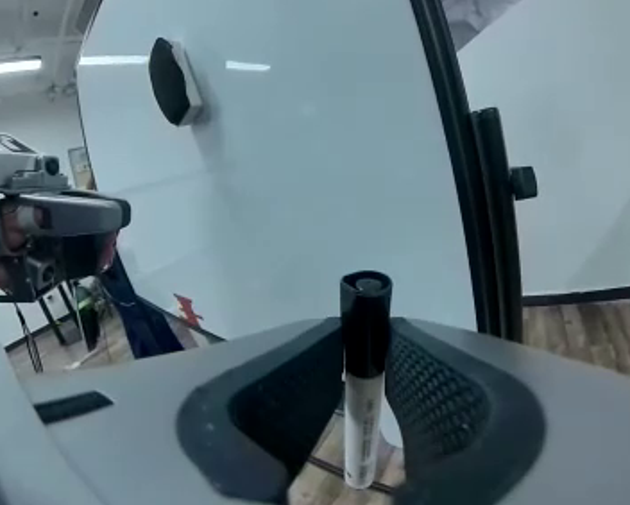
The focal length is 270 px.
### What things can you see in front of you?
A whiteboard, an eraser, a marker and a wooden floor.

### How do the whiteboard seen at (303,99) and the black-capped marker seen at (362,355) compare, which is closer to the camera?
the black-capped marker

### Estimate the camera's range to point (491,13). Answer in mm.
roughly 129 mm

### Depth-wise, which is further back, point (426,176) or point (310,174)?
point (310,174)

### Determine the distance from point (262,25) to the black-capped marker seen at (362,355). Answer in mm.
roughly 300 mm

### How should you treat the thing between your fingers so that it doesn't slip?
Keep a steady, gentle grip on the marker so it doesn't slip out or get crushed.

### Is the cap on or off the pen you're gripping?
The black cap is on.

